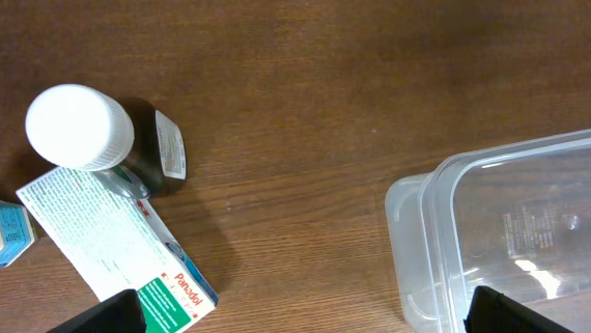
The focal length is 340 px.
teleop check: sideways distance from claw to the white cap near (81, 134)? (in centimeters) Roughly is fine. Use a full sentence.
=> Relative to the jaws, the side-to-side position of the white cap near (81, 134) is 8 cm left.
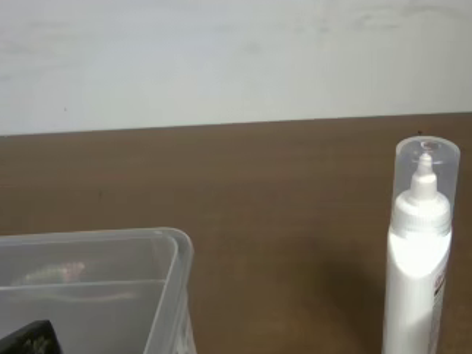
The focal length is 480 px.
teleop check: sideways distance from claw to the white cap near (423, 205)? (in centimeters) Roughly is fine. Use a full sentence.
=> Relative to the jaws, the side-to-side position of the white cap near (423, 205) is 6 cm right.
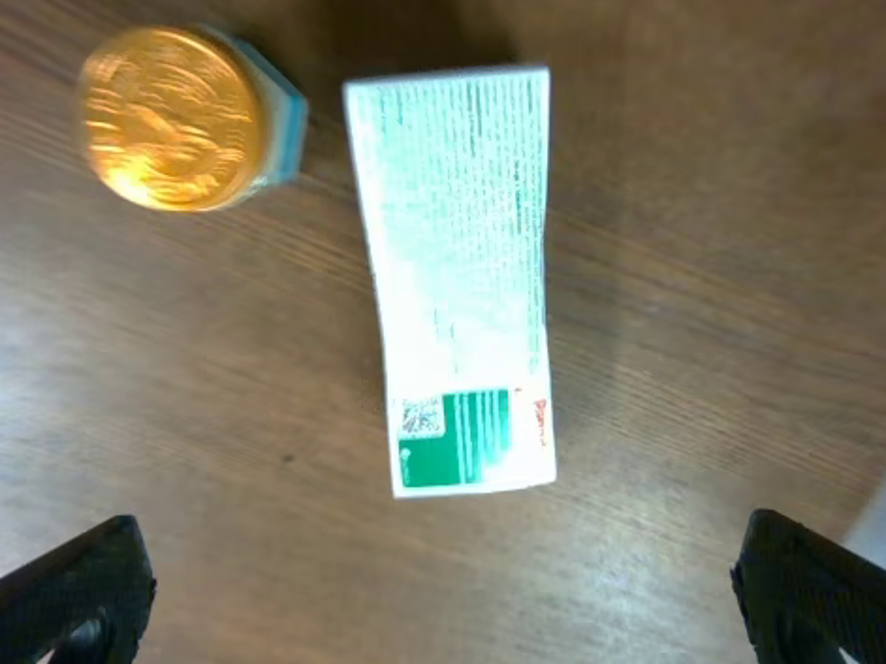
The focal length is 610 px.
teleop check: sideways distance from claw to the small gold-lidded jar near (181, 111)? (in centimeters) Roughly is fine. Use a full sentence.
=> Relative to the jaws, the side-to-side position of the small gold-lidded jar near (181, 111) is 6 cm left.
